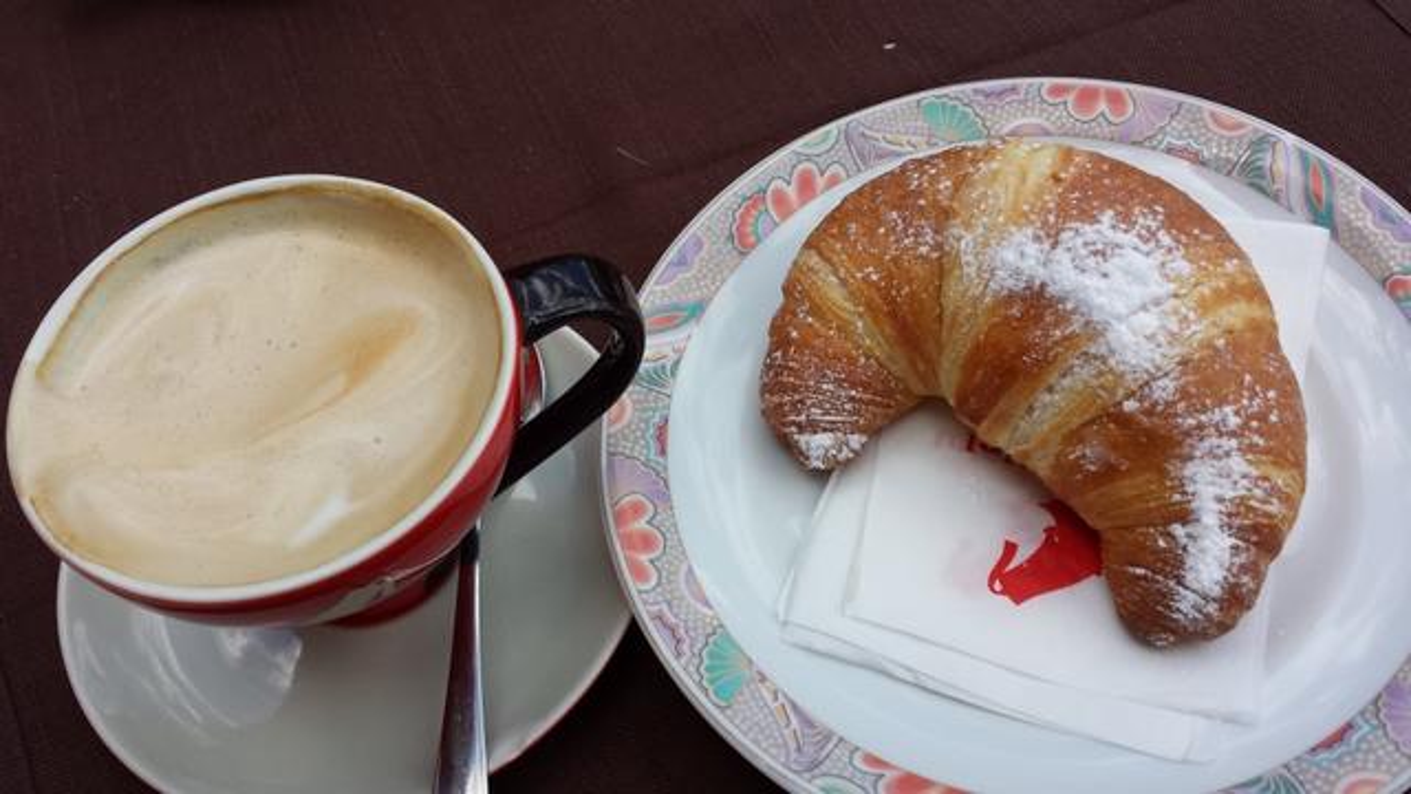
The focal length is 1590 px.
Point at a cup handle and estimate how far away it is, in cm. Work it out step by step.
Position in the image: (556, 309)
Opposite edges: (512, 484), (589, 256)
Size in the image = sqrt((589 - 512)^2 + (484 - 256)^2) = 241 px
Physical size ≈ 4.8 cm
Distance from the camera = focal length * physical size / size in the image = 1590 * 4.8 / 241 = 31.7 cm
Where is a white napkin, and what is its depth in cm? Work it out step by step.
Position in the image: (1046, 642)
Opposite edges: (785, 638), (1301, 369)
Size in the image = sqrt((1301 - 785)^2 + (638 - 369)^2) = 582 px
Physical size ≈ 12.4 cm
Distance from the camera = focal length * physical size / size in the image = 1590 * 12.4 / 582 = 33.9 cm
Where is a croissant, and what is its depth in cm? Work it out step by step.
Position in the image: (1061, 358)
Opposite edges: (827, 217), (1295, 503)
Size in the image = sqrt((1295 - 827)^2 + (503 - 217)^2) = 548 px
Physical size ≈ 11.9 cm
Distance from the camera = focal length * physical size / size in the image = 1590 * 11.9 / 548 = 34.5 cm
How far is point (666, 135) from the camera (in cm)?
44.6
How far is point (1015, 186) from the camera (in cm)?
35.9
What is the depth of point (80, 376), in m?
0.314
